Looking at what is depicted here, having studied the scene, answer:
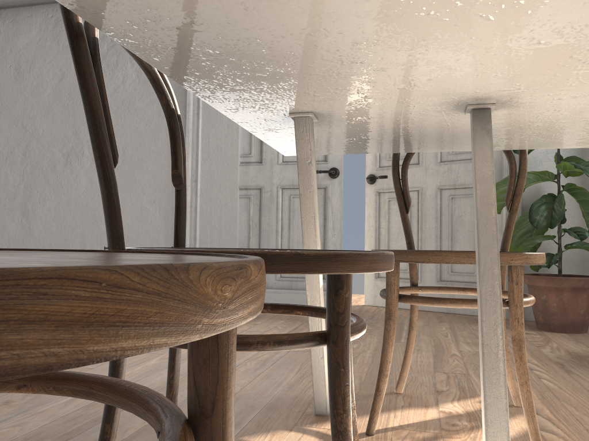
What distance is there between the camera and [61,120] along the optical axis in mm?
4223

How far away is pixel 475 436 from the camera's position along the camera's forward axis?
1243 millimetres

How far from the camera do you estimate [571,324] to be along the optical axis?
9.11ft

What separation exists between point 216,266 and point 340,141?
1252 mm

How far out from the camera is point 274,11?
0.64m

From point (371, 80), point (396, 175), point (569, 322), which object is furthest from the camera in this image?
point (569, 322)

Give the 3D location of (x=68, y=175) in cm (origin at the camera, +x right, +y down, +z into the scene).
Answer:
(-185, -40, 418)

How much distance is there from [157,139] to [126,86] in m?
0.52

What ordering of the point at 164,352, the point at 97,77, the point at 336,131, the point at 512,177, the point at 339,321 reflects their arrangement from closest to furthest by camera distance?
the point at 339,321 < the point at 97,77 < the point at 336,131 < the point at 512,177 < the point at 164,352

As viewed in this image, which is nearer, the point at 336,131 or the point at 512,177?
the point at 336,131

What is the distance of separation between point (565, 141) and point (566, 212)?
217 cm

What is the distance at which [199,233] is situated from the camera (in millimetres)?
3883

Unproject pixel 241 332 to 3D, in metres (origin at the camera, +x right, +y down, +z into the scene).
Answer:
(-0.28, 0.56, 2.67)

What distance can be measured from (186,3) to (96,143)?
229mm

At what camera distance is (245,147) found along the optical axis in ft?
12.7

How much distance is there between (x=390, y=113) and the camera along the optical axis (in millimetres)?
1112

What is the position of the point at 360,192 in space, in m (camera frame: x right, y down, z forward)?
(5.80, -2.85, 44.94)

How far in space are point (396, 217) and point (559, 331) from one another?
1.42 m

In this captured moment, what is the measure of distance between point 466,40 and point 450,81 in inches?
7.0

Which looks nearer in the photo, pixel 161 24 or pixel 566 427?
pixel 161 24

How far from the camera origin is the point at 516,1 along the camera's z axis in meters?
0.60

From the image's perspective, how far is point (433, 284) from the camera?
3650 mm
